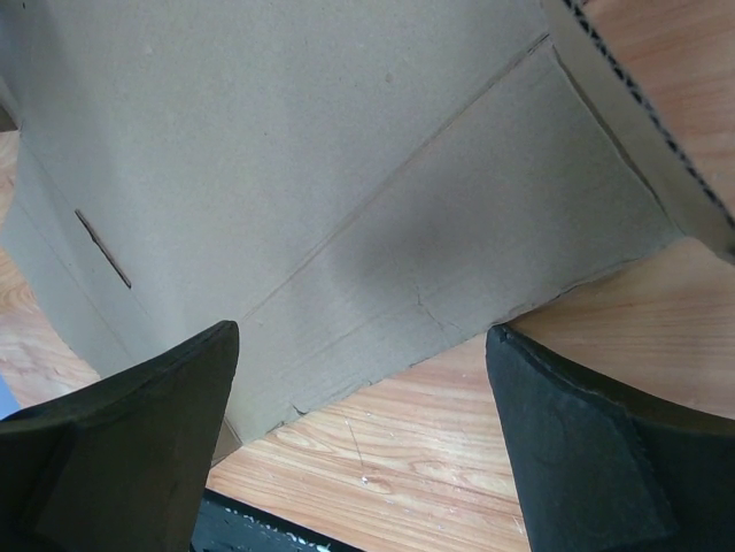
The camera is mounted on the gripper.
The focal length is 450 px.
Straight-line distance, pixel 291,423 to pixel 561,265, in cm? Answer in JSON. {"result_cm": 17.0}
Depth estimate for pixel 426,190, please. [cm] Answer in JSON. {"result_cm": 14.3}
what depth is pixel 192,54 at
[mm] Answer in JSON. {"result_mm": 172}
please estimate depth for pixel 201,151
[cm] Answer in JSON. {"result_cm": 19.2}
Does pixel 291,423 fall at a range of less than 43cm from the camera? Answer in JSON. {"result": true}
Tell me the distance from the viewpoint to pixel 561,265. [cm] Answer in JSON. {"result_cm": 12.9}
